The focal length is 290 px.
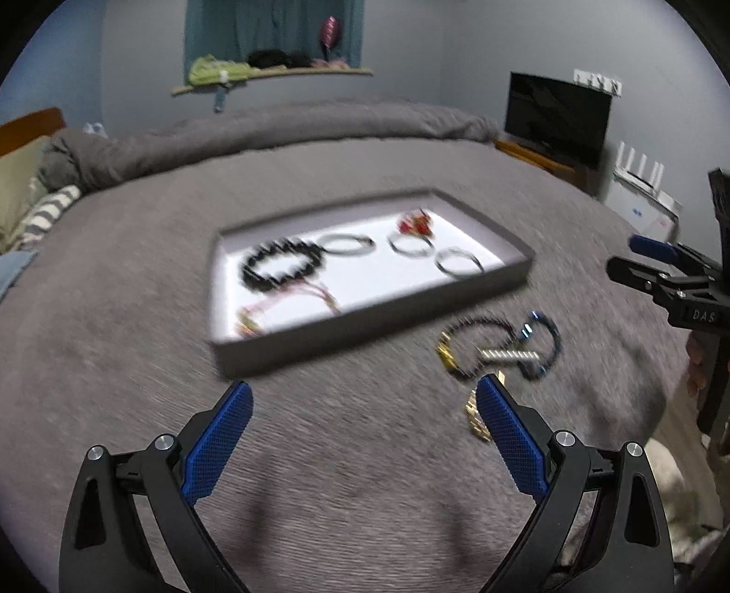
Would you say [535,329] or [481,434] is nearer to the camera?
[481,434]

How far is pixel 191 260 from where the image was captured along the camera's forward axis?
296 millimetres

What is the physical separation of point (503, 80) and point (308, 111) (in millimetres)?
1660

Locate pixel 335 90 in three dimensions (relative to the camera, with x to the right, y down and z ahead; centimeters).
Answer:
(-23.7, -166.5, 186.6)

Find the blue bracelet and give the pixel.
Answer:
(545, 338)

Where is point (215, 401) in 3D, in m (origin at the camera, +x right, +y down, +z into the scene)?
(-0.098, 0.068, 0.160)

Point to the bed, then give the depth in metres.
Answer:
(365,459), 0.149 metres

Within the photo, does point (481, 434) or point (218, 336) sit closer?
point (481, 434)

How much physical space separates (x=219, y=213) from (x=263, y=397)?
13.59 inches

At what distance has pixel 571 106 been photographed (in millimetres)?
924

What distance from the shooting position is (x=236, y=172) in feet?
1.855

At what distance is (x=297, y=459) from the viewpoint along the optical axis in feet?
0.463

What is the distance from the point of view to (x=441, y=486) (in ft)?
0.461

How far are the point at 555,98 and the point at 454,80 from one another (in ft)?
4.019

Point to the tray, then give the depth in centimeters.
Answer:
(519, 266), 23.6 centimeters

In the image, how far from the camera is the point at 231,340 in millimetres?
159

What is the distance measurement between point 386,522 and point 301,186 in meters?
0.491

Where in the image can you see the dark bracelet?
(458,348)

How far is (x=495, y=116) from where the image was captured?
1.655 m

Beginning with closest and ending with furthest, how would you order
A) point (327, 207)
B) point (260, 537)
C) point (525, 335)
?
point (260, 537)
point (525, 335)
point (327, 207)

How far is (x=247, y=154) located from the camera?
70.0 centimetres
